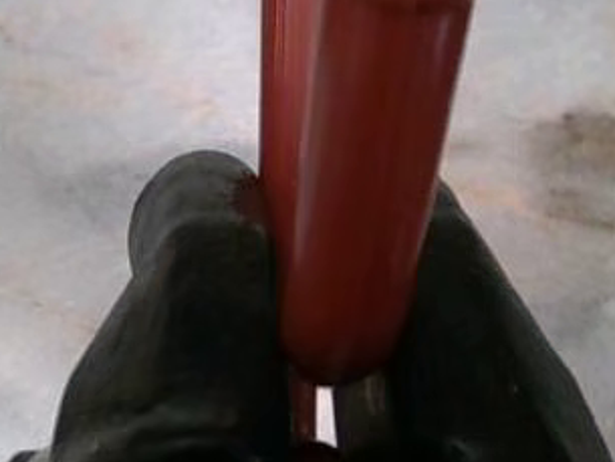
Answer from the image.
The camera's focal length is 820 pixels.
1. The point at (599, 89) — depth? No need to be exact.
roughly 69 cm
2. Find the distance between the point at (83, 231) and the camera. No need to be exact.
roughly 61 cm
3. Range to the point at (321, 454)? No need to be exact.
roughly 7 cm
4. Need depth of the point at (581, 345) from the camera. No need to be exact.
roughly 70 cm
